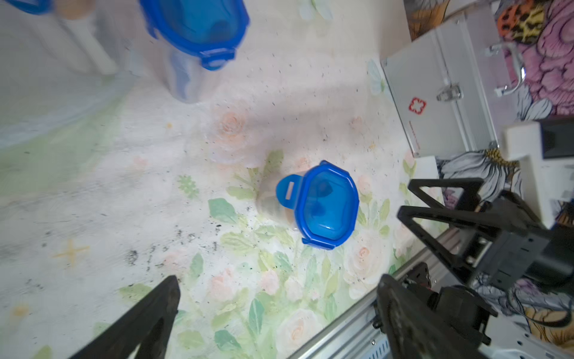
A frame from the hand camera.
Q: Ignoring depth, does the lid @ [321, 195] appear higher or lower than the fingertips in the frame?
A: Higher
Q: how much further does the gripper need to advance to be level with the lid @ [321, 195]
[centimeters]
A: Roughly 12.5 cm
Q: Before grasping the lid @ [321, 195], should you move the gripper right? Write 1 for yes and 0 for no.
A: 1
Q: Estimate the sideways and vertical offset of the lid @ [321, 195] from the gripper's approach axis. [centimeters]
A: Right by 4.5 cm, down by 3.1 cm
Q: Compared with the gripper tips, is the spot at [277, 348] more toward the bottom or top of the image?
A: Bottom
